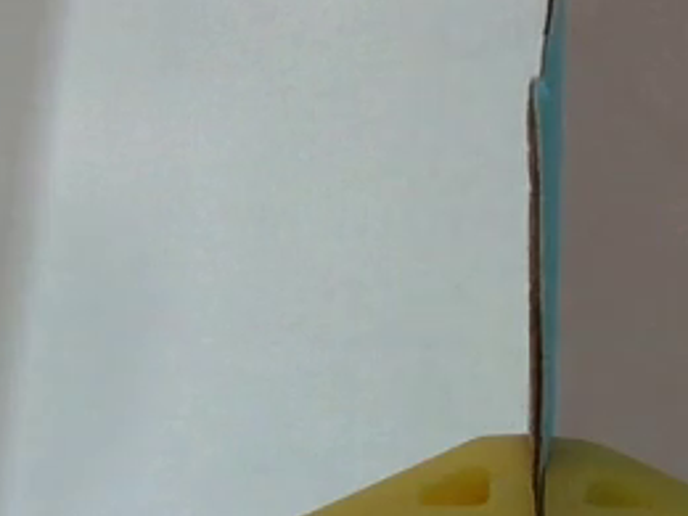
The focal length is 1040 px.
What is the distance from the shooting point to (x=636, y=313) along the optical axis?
0.257 m

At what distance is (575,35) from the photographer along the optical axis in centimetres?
25.7

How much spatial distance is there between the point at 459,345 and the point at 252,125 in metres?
0.067

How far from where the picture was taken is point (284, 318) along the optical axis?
22.9cm

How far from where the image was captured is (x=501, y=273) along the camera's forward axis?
0.804ft

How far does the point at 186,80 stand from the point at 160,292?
45 mm

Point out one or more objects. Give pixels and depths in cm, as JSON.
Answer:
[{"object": "box wall", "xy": [318, 93], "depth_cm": 23.5}]

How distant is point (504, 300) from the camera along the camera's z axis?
0.245m

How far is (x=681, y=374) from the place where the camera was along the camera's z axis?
261mm

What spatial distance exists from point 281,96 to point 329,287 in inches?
1.69

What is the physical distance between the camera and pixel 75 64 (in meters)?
0.220

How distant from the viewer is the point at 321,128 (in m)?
0.234

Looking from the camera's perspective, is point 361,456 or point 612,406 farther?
point 612,406

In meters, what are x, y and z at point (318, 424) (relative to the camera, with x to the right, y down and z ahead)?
(-0.004, 0.035, 0.231)

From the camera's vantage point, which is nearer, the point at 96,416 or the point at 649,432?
the point at 96,416

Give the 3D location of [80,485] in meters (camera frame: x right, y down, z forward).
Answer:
(-0.049, 0.042, 0.217)

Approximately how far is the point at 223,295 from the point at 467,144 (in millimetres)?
65
